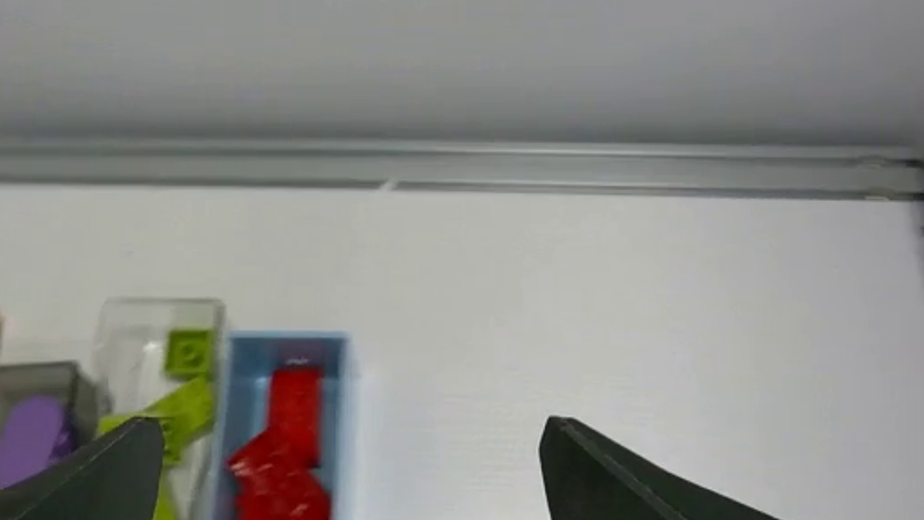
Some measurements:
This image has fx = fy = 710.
**Question:** If the green brick at (188, 343) marks the destination, how far should the light blue bin at (260, 352) travel left/right, up/down and forward/back as the camera sees it? Answer in meters. Positive means right and up and forward.
**Answer:** [-0.054, 0.005, 0.035]

**Question:** Is the green brick at (188, 343) less wide than 0.05 metres?
**Answer:** Yes.

